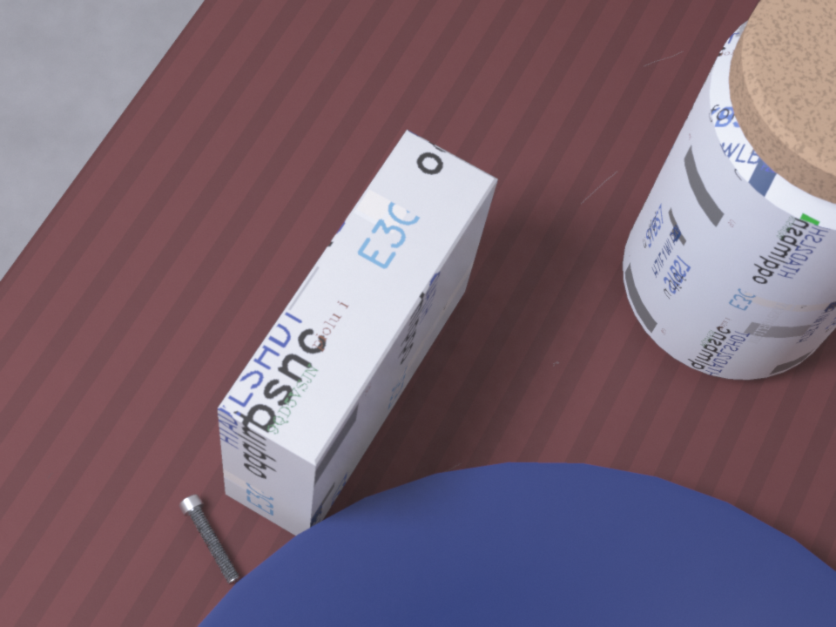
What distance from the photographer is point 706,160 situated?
0.370 meters

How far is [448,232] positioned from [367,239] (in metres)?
0.021

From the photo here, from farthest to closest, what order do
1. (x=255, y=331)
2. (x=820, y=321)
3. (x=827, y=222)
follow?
(x=255, y=331) → (x=820, y=321) → (x=827, y=222)

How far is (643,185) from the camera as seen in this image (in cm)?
47.3

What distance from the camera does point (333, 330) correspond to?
36.4 cm

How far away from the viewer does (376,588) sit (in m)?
0.399

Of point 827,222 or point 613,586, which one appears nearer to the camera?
point 827,222

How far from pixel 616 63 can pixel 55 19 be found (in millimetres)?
1110

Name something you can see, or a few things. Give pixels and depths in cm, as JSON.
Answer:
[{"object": "bolt", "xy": [209, 536], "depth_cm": 41.0}]

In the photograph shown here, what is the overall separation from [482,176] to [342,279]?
47mm

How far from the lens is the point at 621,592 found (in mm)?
408

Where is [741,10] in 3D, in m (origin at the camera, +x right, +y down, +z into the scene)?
(0.110, -0.102, 0.503)

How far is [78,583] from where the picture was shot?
0.406 meters

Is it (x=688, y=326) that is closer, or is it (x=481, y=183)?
(x=481, y=183)

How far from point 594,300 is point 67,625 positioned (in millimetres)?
181

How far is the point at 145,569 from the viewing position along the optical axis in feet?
1.343

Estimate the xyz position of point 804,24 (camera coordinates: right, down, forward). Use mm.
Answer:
(91, -68, 351)

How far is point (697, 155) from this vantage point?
1.230 feet
